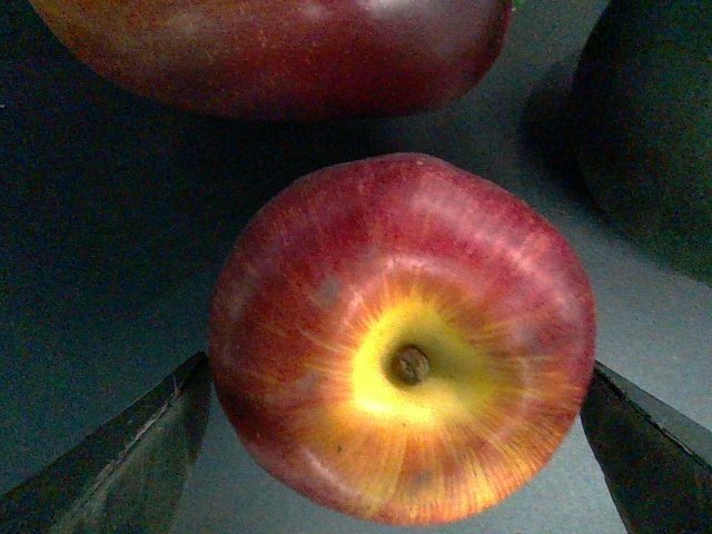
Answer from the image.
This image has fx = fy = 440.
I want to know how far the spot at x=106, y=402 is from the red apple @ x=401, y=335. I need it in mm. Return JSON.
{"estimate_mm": 120}
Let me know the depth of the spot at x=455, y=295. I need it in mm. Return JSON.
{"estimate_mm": 70}
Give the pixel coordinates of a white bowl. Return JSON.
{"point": null}
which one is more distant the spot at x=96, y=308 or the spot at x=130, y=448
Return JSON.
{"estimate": "spot at x=96, y=308"}
